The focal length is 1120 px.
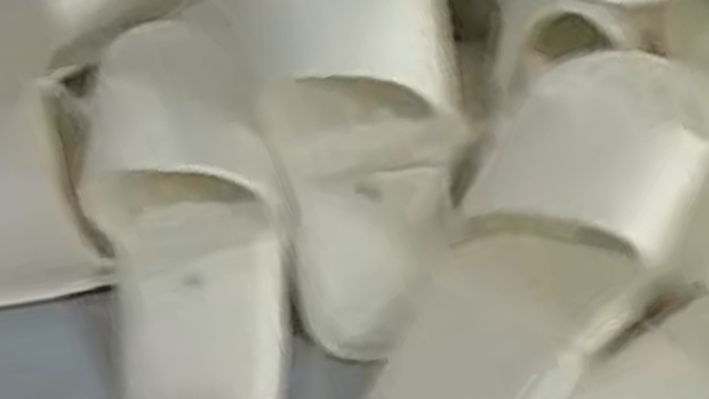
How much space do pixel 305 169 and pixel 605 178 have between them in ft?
0.532

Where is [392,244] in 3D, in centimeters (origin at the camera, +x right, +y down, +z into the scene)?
(2.0, 2.4, 59.9)

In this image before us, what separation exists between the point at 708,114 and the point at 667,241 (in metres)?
0.080

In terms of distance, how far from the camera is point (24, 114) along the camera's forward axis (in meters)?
0.615

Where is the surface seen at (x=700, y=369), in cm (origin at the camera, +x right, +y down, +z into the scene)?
(16.9, 8.3, 55.8)

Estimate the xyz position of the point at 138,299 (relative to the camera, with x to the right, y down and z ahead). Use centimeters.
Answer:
(-11.5, 5.3, 59.2)

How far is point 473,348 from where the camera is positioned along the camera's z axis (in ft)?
1.877

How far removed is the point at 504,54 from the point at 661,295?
6.96 inches

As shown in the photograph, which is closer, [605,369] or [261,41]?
[605,369]

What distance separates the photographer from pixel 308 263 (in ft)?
2.012

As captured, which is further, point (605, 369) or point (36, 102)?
point (36, 102)

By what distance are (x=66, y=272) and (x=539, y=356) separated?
0.830 feet

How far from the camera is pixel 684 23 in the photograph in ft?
2.127

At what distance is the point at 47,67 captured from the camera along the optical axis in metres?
0.647

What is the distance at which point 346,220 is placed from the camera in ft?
1.995

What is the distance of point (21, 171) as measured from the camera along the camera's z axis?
0.610m

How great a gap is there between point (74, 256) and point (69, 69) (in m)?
0.118

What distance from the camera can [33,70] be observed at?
65.2 cm

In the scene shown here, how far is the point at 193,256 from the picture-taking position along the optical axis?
58.9 cm

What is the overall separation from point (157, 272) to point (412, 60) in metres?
0.204
